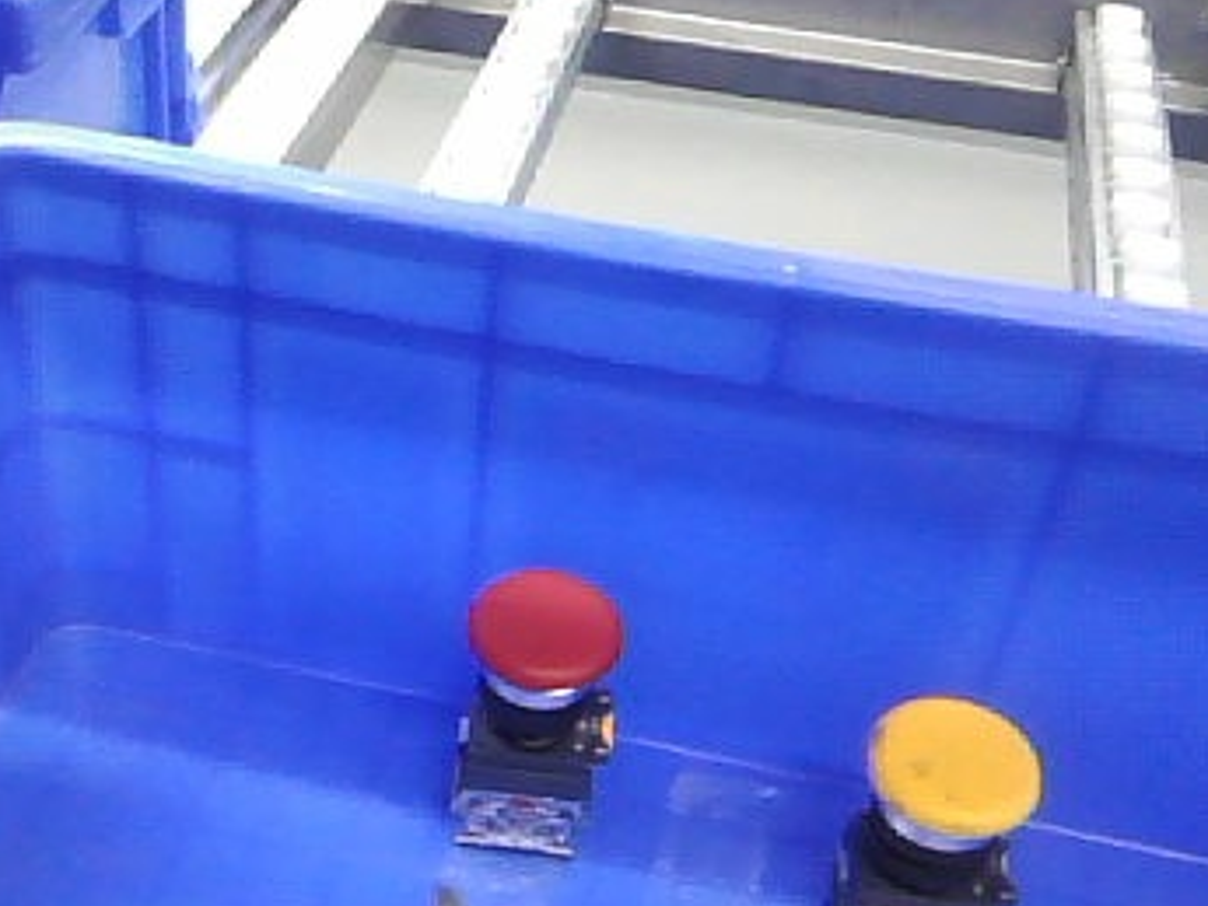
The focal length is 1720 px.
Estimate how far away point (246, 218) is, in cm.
42.2
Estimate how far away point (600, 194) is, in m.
0.903
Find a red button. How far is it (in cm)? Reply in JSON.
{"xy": [544, 631], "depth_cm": 42.5}
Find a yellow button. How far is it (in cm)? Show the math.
Pixel: (947, 764)
Edge pixels: (870, 771), (1041, 771)
Apparent size = 1041 - 870 = 171 px
Physical size ~ 3.9 cm
Depth = focal length * physical size / apparent size = 1720 * 3.9 / 171 = 39.2 cm
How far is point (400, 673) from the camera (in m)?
0.507
